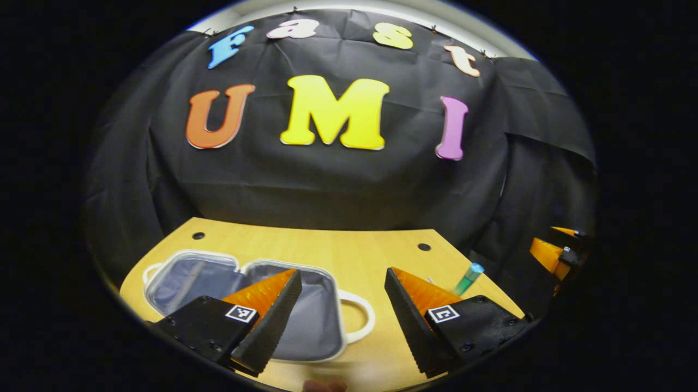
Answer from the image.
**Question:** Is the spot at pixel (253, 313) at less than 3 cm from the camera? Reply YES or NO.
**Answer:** NO.

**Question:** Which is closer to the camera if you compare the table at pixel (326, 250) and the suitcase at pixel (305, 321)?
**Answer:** suitcase

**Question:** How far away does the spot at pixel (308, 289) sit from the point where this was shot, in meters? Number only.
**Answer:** 0.329

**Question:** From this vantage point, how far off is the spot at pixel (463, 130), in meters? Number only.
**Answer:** 0.548

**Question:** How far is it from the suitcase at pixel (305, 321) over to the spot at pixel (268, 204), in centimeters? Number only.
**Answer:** 44.9

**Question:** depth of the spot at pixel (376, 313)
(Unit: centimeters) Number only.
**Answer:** 28.8

